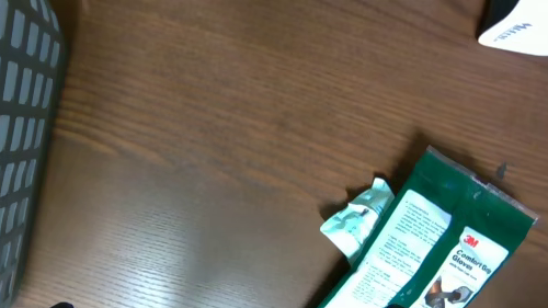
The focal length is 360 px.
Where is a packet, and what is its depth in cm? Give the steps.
Pixel: (347, 228)
Edges: (336, 245), (393, 194)
Size in pixels = √((393 − 336)² + (245 − 194)²) = 76 px
Physical size ≈ 7.6 cm
Depth = focal length × physical size ÷ size in pixels = 360 × 7.6 ÷ 76 = 36.0 cm
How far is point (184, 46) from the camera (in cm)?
35.3
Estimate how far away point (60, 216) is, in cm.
37.7
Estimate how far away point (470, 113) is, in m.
0.37
